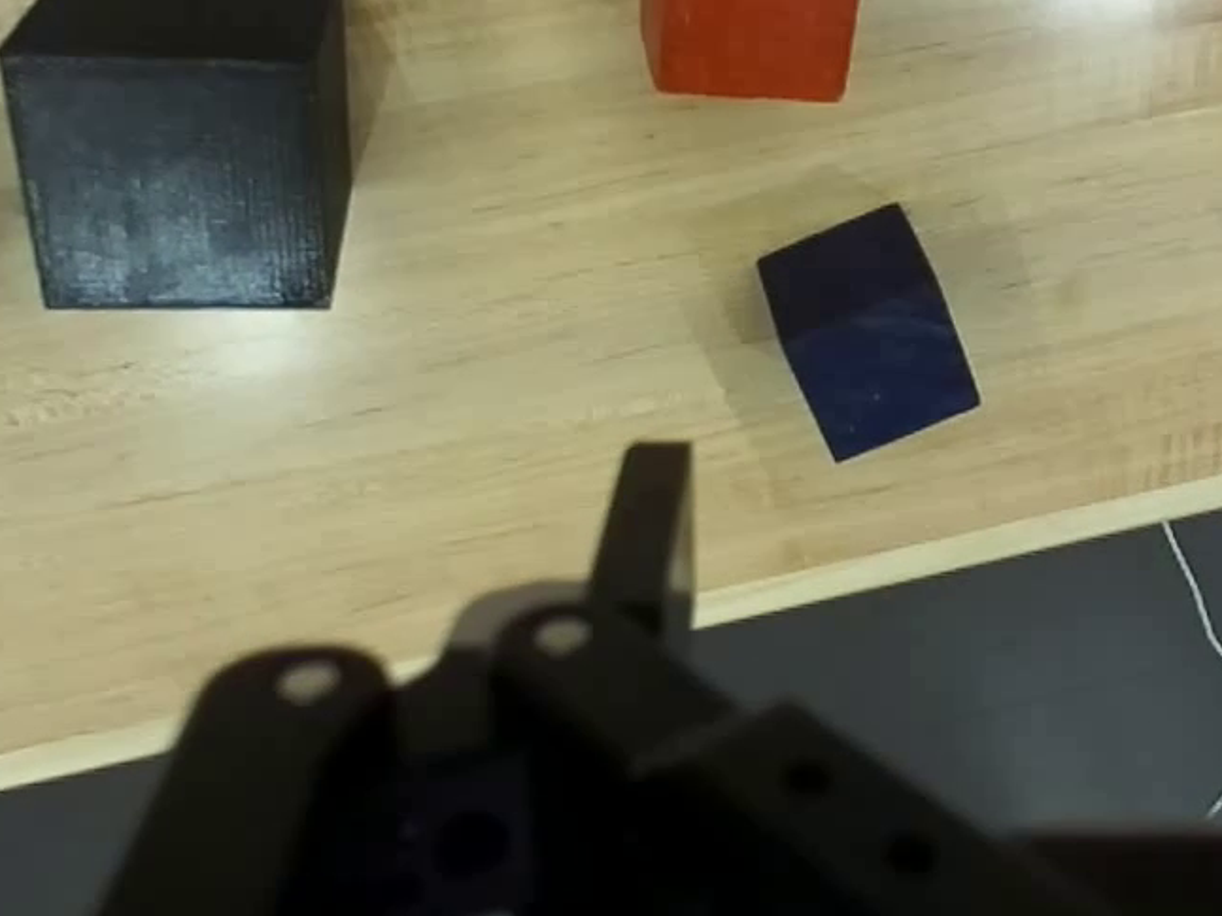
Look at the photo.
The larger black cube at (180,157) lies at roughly 31.6 cm from the camera.
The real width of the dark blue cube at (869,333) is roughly 5.0 cm.
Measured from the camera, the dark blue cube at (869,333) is 40.9 cm away.
